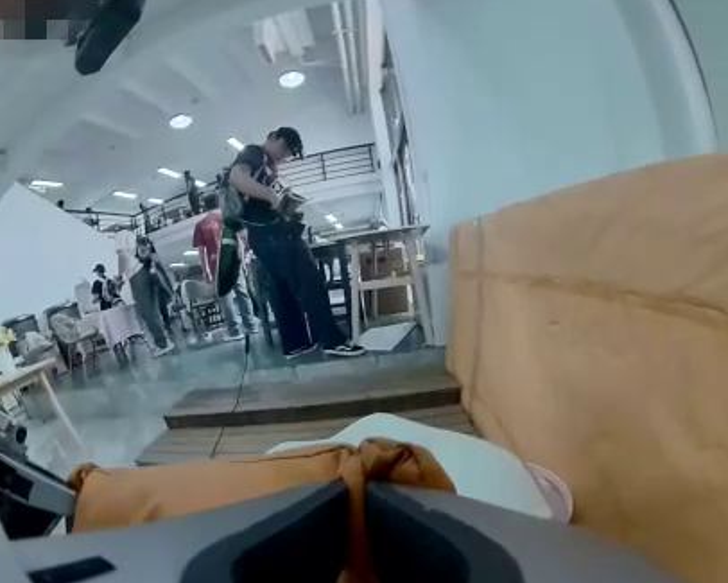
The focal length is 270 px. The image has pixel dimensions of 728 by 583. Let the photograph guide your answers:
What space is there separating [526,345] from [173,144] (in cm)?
849.0

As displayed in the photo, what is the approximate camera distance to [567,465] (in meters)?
0.51

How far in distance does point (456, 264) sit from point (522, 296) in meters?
0.60

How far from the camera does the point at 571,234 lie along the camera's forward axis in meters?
0.56

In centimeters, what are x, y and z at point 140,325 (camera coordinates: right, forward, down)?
(-257.6, 258.8, 27.9)

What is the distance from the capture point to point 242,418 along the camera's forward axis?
1299mm

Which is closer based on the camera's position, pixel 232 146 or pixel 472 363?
pixel 472 363

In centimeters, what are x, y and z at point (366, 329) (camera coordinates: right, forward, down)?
(2.3, 228.4, 31.6)

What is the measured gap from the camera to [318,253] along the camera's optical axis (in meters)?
2.15

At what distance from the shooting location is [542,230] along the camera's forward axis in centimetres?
68.0

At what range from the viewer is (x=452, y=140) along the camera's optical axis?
1.43 m

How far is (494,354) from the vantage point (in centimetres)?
98.4

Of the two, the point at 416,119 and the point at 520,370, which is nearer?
the point at 520,370

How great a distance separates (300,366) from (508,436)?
1.24 m

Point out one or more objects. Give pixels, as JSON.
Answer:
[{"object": "cushion", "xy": [198, 488]}]

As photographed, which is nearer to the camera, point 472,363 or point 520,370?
point 520,370

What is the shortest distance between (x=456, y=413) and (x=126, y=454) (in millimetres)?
2042

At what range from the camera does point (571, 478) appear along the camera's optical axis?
19.16 inches
